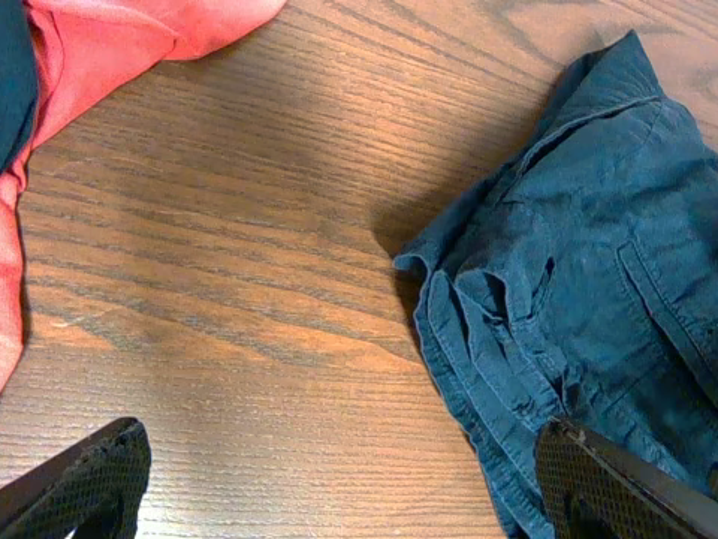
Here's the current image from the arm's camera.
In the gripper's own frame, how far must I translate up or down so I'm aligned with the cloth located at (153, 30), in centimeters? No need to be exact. up 7
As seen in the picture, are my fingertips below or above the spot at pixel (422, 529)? above
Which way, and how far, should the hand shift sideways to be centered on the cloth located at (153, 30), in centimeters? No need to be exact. left 9
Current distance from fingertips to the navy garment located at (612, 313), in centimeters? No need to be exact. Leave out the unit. 25
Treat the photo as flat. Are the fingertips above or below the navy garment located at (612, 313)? below
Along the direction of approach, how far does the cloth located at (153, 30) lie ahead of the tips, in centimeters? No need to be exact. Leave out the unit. 20
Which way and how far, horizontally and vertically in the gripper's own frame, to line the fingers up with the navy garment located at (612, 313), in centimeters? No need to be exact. right 16, down 8
